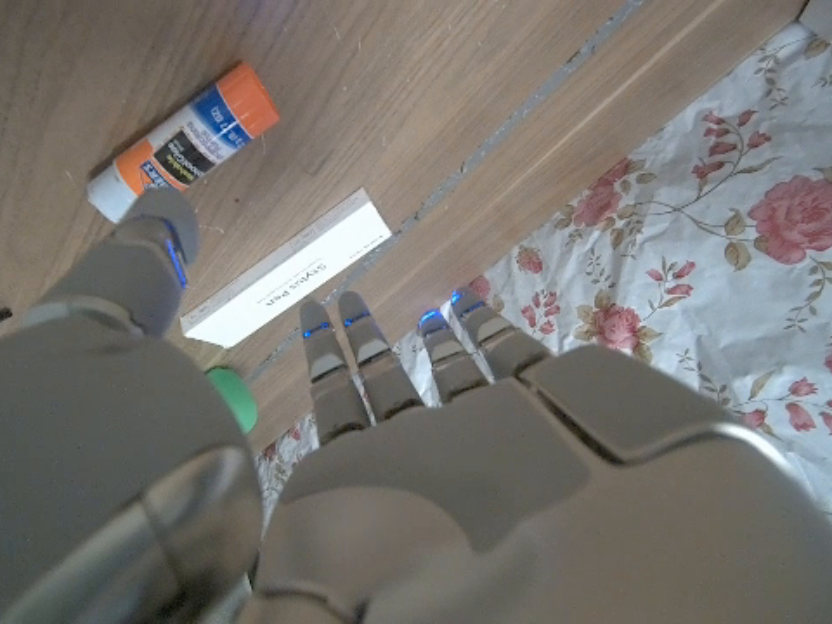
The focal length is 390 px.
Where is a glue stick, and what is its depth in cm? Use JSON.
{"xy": [227, 113], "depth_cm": 18.1}
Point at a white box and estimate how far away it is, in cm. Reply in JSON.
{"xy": [344, 234], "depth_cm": 31.9}
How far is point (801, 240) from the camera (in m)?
0.391
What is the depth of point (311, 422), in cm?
79.3
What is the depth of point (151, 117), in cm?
18.8
